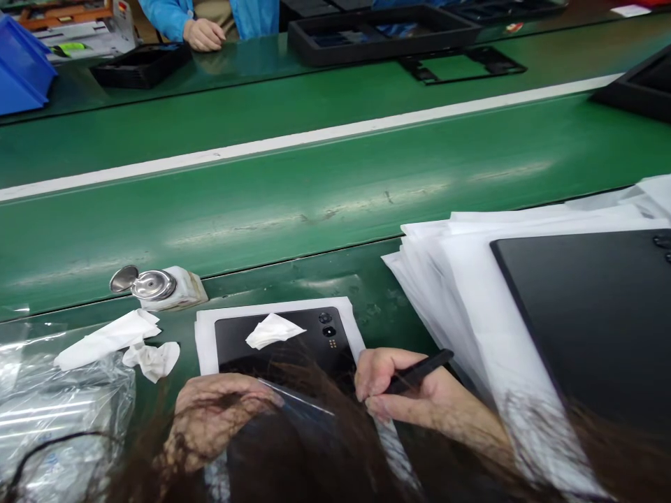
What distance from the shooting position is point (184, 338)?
24.8 cm

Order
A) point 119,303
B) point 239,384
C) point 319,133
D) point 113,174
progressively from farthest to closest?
1. point 319,133
2. point 113,174
3. point 119,303
4. point 239,384

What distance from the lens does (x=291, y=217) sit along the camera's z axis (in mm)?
364

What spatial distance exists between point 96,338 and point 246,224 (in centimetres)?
29.1

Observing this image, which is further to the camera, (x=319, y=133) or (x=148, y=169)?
(x=319, y=133)

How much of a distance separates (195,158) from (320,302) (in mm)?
423

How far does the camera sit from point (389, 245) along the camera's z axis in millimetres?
379

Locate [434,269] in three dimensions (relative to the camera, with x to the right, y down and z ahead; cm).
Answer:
(10.7, 2.7, 31.1)

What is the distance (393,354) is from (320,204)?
0.28 meters

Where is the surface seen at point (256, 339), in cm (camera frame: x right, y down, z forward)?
(-9.1, 13.9, 25.2)

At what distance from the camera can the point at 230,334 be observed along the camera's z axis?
24.9cm

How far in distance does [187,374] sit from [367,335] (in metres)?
0.24

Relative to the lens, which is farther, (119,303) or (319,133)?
(319,133)

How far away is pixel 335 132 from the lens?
0.47m

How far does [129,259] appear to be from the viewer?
0.875 feet

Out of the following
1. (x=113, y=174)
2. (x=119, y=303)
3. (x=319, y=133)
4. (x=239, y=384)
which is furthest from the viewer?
(x=319, y=133)

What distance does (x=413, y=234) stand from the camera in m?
0.33

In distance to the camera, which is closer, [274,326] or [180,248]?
[274,326]

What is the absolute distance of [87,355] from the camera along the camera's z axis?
19.5cm

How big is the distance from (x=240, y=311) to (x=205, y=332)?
0.178 feet

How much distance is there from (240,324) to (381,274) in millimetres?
212

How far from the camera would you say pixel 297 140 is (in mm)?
437

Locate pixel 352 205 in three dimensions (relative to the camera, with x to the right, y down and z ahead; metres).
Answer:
(0.026, -0.102, 0.400)
